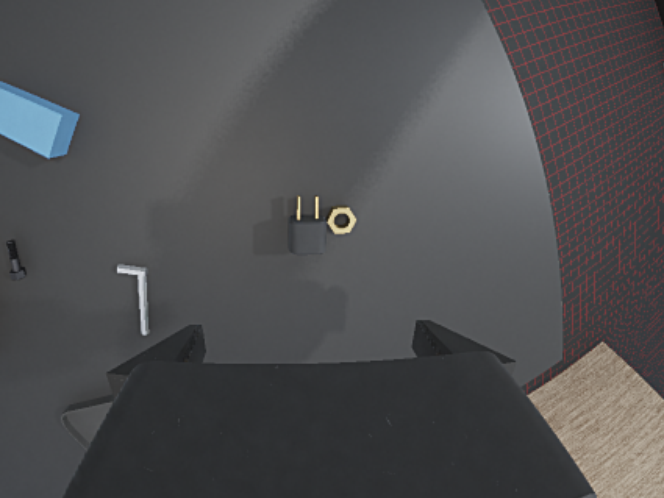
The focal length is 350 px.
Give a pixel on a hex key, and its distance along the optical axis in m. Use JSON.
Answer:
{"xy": [142, 292], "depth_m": 0.259}

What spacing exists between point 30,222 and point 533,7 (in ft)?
4.611

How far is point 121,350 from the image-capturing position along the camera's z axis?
0.282 m

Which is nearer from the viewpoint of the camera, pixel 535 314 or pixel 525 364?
pixel 535 314

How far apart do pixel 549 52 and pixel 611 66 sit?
38.8 cm

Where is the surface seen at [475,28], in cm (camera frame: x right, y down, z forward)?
(12.4, -17.8, 23.1)

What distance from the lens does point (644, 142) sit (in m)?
1.089

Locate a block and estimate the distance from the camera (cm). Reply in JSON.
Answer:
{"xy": [25, 117], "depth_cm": 17.3}

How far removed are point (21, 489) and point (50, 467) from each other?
215 millimetres

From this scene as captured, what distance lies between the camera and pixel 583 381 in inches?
52.48

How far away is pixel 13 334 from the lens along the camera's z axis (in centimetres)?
25.8

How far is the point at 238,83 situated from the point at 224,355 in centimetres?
23.3

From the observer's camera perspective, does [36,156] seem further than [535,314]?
No

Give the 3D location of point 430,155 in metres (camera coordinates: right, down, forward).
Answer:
(0.079, -0.074, 0.263)

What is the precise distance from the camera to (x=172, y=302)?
27.3 centimetres

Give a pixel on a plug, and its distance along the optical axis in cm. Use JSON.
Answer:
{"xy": [307, 231], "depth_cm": 24.4}

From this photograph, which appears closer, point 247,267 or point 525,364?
point 247,267

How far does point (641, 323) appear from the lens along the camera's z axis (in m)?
1.495

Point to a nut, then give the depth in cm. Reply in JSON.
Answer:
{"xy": [346, 225], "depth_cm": 26.6}

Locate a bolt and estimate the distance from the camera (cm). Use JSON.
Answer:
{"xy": [16, 263], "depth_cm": 22.5}

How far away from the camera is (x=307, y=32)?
0.713 feet

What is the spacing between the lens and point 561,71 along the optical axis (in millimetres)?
940
